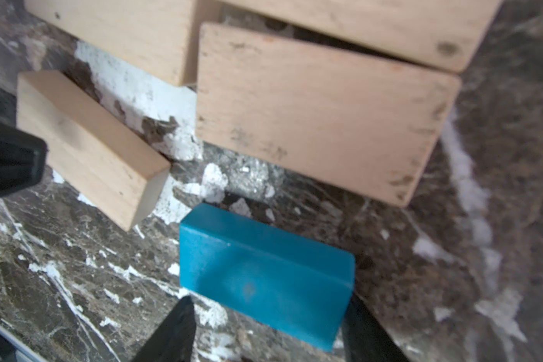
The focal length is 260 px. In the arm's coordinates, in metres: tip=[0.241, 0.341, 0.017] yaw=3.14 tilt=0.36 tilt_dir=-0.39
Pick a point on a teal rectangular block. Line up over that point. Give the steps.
Teal rectangular block: at (278, 276)
Where the gripper would land: (268, 312)
Offset right in the image ≈ 0.005 m
Offset up in the image ≈ 0.019 m
Image right, in the arm's axes = (cos(yaw), sin(yaw)) = (cos(3.14), sin(3.14)) = (-1.000, 0.002)
Image up, in the arm's axes = (-sin(yaw), cos(yaw)) = (-0.002, -1.000)
Move = offset right × image right + offset up × image up = 0.005 × (-1.000, 0.002) + 0.019 × (-0.002, -1.000) = (-0.005, -0.019) m
Goal = tip + move = (0.241, 0.341) + (-0.005, -0.019) = (0.236, 0.322) m
Distance to move = √((-0.005)² + (-0.019)²) = 0.01965 m
Already lined up (within 0.02 m)? 0.01965 < 0.02, so yes
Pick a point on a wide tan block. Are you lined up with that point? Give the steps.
Wide tan block: at (100, 157)
Where the gripper would land: (268, 312)
Offset right in the image ≈ -0.062 m
Offset up in the image ≈ 0.050 m
Image right, in the arm's axes = (cos(yaw), sin(yaw)) = (cos(3.14), sin(3.14)) = (-1.000, 0.002)
Image up, in the arm's axes = (-sin(yaw), cos(yaw)) = (-0.002, -1.000)
Move = offset right × image right + offset up × image up = -0.062 × (-1.000, 0.002) + 0.050 × (-0.002, -1.000) = (0.062, -0.050) m
Goal = tip + move = (0.241, 0.341) + (0.062, -0.050) = (0.303, 0.291) m
Distance to move = √(0.062² + (-0.050)²) = 0.080 m
Lined up (within 0.02 m)? 0.080 ≥ 0.02, so no
